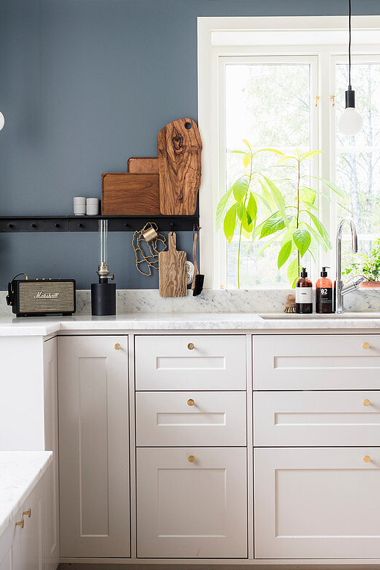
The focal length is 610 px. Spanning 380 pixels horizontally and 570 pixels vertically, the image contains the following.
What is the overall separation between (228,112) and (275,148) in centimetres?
30

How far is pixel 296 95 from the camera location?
3.05m

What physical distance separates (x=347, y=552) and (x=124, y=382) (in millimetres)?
1054

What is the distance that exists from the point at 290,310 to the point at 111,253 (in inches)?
33.9

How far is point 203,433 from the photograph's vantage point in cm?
230

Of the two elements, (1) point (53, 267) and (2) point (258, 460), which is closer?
(2) point (258, 460)

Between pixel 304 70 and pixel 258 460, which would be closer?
pixel 258 460

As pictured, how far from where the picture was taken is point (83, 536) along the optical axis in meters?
2.31

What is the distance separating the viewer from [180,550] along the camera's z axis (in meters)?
2.31

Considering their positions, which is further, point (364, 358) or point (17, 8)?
point (17, 8)

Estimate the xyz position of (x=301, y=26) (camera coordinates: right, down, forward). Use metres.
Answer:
(0.51, -1.20, 2.80)

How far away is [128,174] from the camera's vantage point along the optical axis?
2764 mm

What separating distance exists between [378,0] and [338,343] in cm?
165

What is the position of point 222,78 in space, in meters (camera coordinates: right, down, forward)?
(0.16, -1.03, 3.02)

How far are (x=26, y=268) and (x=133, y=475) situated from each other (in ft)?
3.55

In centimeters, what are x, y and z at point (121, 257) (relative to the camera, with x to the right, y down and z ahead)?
(-32, -13, 280)

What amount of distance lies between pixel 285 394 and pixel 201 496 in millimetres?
500

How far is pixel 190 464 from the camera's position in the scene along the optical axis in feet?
7.55

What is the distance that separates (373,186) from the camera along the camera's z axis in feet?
10.1

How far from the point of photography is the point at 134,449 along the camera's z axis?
2.31 meters

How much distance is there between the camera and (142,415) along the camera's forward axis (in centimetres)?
230
